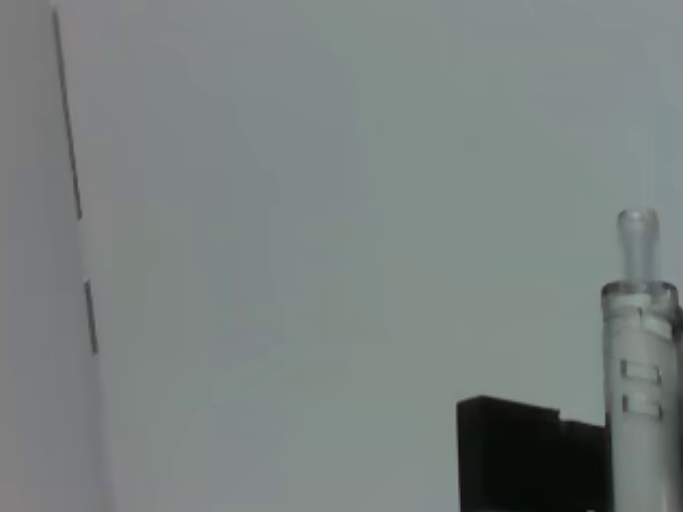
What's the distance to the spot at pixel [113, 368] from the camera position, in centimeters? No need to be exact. Depth: 79 centimeters.
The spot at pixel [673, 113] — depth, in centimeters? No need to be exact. Its depth is about 69 centimeters.
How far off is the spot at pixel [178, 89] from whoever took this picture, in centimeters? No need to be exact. 75 centimeters or so.
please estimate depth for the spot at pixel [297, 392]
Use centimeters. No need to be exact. That's 76 centimeters.
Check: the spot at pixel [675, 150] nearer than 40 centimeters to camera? No.
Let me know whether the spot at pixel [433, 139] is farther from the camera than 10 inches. Yes.
